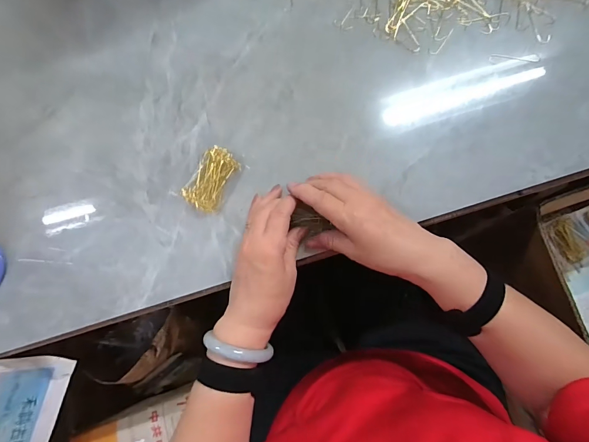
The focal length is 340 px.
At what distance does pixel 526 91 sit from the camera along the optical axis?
1.247ft

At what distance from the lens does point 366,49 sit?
16.84 inches

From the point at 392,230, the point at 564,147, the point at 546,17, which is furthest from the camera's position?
the point at 546,17

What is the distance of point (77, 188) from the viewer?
439mm

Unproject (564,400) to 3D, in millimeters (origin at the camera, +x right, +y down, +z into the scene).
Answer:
(233, 155, 273)

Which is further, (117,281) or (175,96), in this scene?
(175,96)

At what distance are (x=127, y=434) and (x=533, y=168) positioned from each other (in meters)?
0.76

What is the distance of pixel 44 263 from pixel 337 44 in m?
0.43

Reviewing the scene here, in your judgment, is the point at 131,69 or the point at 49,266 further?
the point at 131,69

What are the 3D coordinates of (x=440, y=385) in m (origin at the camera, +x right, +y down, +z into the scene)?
(0.184, 0.207, 0.413)

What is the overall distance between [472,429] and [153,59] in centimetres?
53.2

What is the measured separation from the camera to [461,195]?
362 mm

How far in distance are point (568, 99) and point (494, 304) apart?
274 mm

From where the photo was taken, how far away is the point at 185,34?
0.47 m

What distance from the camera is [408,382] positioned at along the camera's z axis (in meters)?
0.38

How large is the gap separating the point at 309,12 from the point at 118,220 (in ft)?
1.16

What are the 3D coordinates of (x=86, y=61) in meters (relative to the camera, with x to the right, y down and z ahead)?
(-0.265, -0.206, 0.476)

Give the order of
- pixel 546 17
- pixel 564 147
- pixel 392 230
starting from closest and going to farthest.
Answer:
pixel 392 230, pixel 564 147, pixel 546 17

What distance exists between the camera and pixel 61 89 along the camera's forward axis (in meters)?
0.47

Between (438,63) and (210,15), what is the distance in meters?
0.30

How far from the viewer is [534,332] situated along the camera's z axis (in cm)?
31.4

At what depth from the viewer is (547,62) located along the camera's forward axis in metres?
0.39
